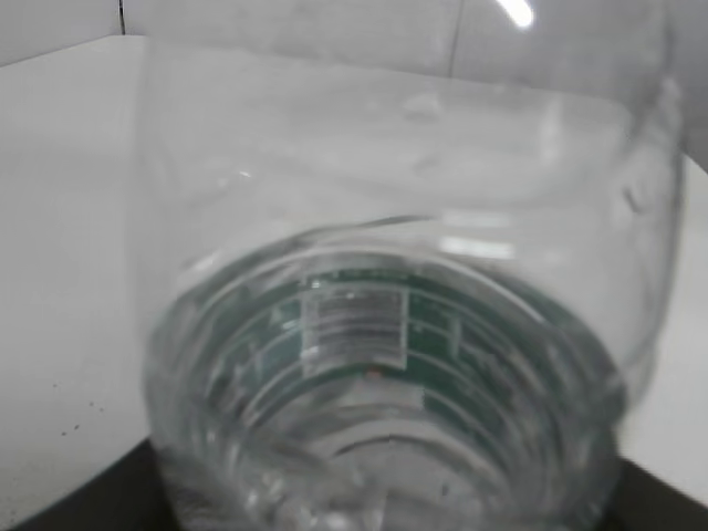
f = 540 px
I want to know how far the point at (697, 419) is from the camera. 18.4 cm
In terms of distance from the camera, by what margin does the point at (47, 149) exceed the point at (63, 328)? 13.5 cm
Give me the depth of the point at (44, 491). 13.8 cm
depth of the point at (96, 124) 37.5 cm
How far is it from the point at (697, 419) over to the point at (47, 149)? 35.1 cm
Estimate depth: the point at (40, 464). 14.5 cm
